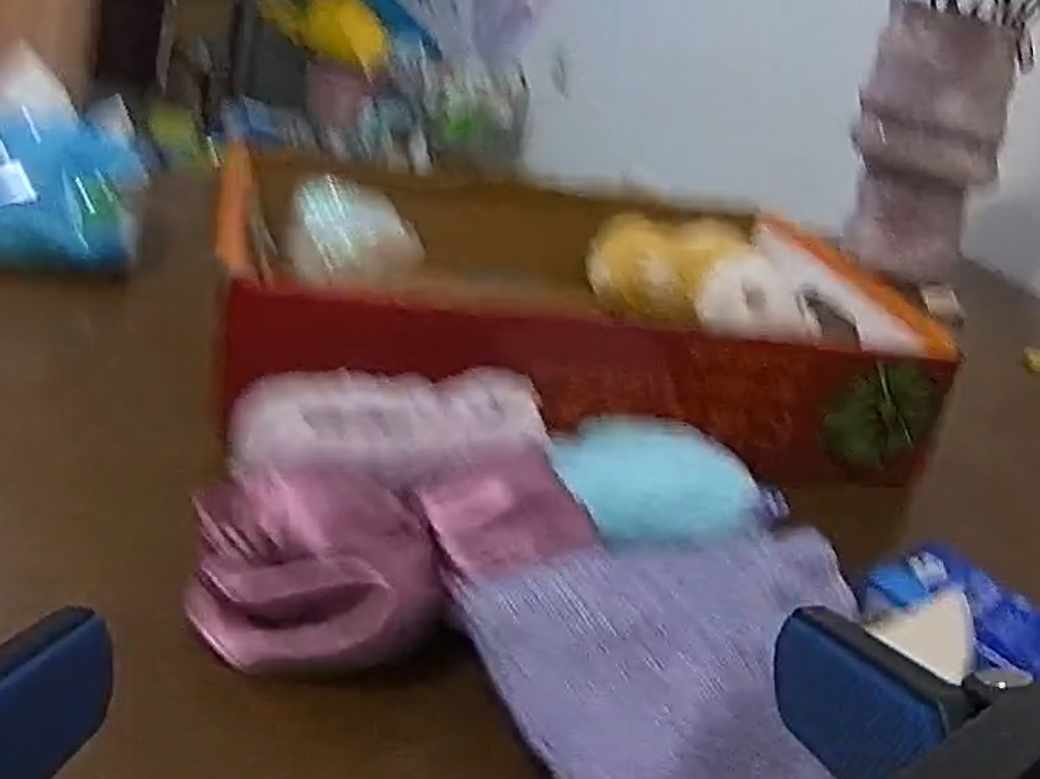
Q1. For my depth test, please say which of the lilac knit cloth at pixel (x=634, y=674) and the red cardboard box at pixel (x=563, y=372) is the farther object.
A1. red cardboard box

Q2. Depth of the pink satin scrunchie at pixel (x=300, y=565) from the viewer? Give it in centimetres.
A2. 28.8

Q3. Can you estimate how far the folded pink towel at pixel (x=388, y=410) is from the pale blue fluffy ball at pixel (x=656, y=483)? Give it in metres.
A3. 0.099

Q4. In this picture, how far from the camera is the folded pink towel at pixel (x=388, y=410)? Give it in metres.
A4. 0.339

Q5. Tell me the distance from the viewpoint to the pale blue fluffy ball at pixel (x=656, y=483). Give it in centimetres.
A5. 36.4

